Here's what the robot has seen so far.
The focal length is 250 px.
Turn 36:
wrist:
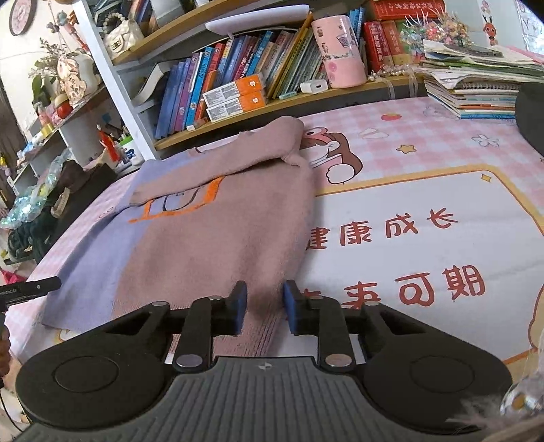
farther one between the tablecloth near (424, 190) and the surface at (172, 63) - The surface at (172, 63)
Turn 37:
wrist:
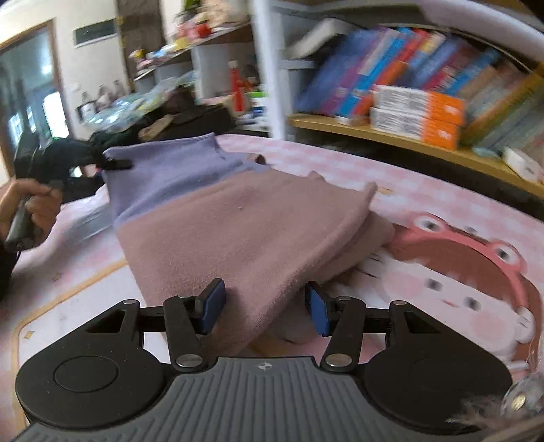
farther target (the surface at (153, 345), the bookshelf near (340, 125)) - The bookshelf near (340, 125)
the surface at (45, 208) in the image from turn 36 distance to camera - 23 inches
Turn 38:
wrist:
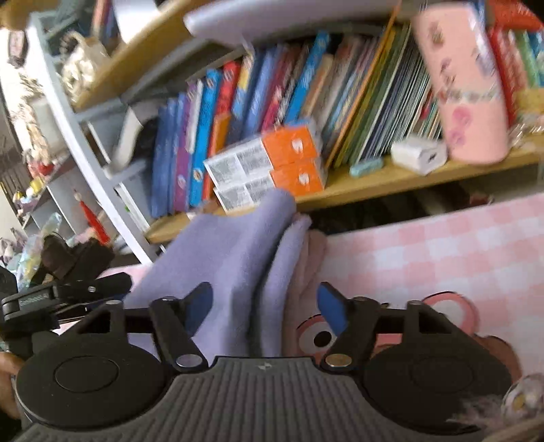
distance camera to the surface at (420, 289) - 7 inches
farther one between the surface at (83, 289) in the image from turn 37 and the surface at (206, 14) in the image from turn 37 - The surface at (206, 14) in the image from turn 37
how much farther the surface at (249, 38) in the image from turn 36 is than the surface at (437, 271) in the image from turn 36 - 14 inches
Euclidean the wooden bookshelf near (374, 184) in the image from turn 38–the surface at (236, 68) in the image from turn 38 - 9 inches
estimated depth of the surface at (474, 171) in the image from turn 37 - 11 inches
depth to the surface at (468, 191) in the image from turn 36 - 7 inches
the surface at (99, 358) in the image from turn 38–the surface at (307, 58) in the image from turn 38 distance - 13 inches
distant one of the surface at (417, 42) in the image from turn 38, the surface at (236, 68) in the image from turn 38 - The surface at (236, 68) in the image from turn 38
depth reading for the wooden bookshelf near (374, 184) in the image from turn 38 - 10 inches
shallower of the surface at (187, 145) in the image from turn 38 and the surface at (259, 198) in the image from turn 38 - The surface at (259, 198) in the image from turn 38
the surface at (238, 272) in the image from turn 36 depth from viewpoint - 7 inches
